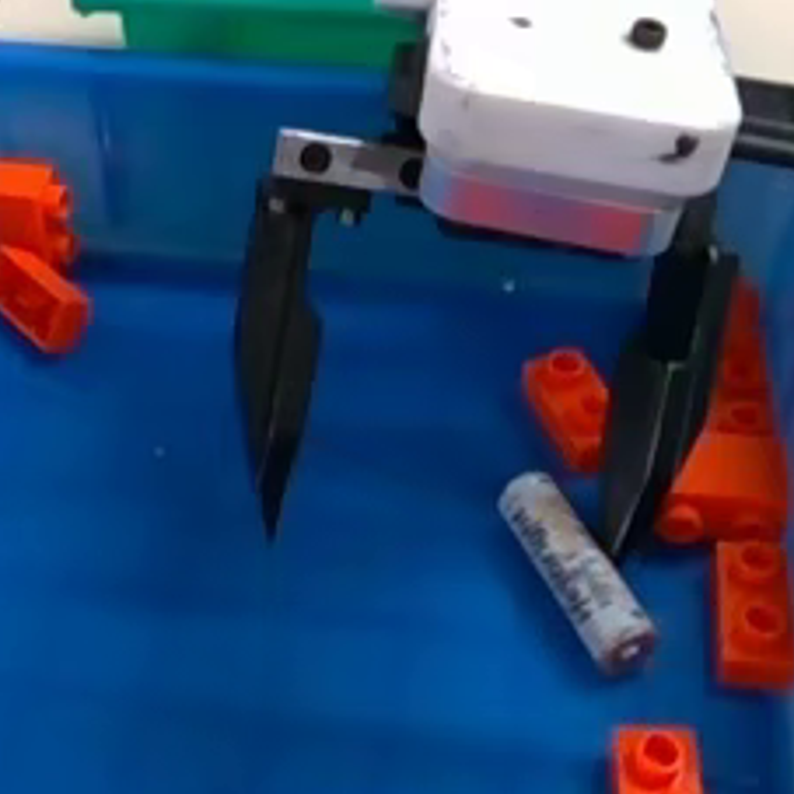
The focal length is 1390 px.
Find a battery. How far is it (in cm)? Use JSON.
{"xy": [578, 575], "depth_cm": 28.5}
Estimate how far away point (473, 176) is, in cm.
20.8
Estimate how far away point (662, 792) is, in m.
0.25
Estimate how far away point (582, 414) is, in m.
0.32
